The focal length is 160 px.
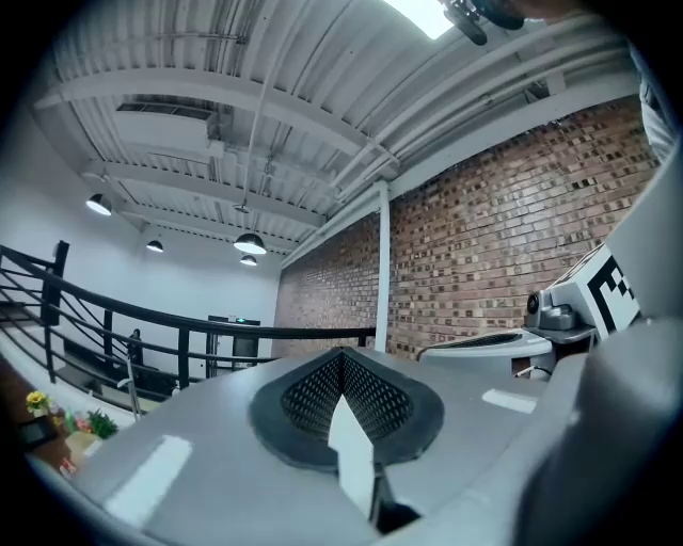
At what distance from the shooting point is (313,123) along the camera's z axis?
1138mm

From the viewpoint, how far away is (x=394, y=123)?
1030 mm

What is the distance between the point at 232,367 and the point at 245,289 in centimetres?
331.9

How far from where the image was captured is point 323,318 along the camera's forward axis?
8.367ft

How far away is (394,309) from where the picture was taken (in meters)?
1.43

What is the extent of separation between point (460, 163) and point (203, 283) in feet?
22.94

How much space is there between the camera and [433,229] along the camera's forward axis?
4.011ft

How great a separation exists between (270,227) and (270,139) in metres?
2.81

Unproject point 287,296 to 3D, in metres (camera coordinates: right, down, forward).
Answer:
(-1.650, 0.843, 4.837)

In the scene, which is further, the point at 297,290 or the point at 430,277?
the point at 297,290

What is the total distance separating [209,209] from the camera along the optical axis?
123.23 inches

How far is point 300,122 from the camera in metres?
1.12

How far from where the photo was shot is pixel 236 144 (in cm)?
150.3

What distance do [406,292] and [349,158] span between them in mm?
1773

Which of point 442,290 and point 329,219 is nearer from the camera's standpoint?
point 442,290

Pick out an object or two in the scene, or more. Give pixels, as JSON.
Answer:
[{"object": "brick wall", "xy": [502, 224]}, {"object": "black railing", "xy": [160, 315]}]

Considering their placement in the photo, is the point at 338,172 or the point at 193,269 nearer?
the point at 338,172

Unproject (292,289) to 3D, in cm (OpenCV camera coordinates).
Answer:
(-134.7, 55.5, 442.4)
